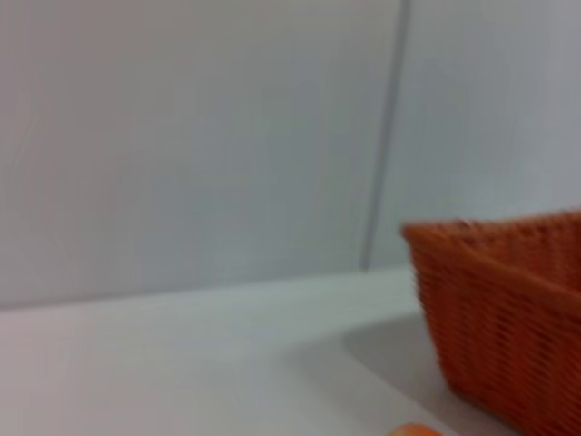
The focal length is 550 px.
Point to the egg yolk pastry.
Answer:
[412, 431]

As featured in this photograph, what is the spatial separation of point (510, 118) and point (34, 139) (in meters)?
0.504

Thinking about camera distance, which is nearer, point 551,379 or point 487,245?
point 551,379

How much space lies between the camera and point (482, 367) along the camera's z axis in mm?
380

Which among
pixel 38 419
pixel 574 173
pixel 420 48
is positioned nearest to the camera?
pixel 38 419

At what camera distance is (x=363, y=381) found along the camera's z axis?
0.419 metres

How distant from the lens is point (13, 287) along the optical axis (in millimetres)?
455

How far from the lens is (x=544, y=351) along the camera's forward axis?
0.338 metres

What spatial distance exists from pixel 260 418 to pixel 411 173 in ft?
1.118

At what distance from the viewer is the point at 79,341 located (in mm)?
425

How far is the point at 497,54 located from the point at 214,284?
0.389m

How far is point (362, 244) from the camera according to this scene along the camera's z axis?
2.000ft

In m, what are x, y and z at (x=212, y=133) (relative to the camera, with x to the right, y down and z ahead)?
(-0.063, -0.077, 0.490)

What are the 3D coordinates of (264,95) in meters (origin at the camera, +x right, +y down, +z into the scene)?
(-0.018, -0.113, 0.500)

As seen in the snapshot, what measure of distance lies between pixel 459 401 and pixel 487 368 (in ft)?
0.155

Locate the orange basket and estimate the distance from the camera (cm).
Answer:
[508, 319], 35.1 cm

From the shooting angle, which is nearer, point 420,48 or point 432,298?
point 432,298

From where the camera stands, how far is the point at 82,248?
0.471 m

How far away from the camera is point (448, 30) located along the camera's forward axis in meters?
0.563
